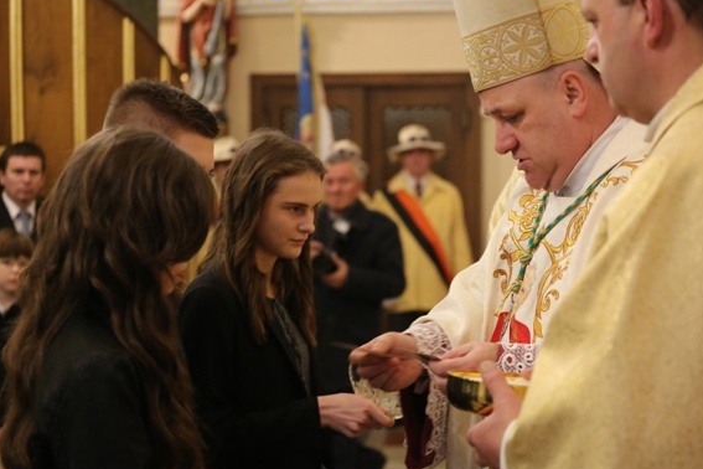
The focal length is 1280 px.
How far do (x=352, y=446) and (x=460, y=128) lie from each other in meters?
6.25

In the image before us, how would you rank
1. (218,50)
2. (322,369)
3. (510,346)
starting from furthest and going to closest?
(218,50) → (322,369) → (510,346)

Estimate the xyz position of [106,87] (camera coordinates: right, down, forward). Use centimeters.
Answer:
(-127, -76, 664)

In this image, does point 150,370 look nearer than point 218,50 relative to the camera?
Yes

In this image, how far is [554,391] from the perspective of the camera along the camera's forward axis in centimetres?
186

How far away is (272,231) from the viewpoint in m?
3.12

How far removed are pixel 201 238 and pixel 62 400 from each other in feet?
1.10

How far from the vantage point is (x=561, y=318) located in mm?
1889

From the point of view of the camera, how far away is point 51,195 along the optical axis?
2056mm

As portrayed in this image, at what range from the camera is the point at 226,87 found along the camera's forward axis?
1192 centimetres

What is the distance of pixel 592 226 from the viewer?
2.81 m

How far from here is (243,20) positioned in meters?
12.1

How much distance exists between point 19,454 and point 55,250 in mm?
323

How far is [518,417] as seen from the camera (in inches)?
75.1

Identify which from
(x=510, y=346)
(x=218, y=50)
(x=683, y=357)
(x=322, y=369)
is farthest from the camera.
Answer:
(x=218, y=50)

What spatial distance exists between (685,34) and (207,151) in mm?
1299

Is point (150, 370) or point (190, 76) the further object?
point (190, 76)

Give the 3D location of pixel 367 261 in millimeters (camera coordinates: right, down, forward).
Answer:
(81, 133, 6390)

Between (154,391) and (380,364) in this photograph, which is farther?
(380,364)

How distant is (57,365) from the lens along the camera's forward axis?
190 centimetres

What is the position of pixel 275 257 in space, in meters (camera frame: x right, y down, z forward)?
(-0.19, 0.06, 3.18)

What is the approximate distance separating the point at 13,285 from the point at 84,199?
2909 millimetres

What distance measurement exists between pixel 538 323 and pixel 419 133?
6364 mm
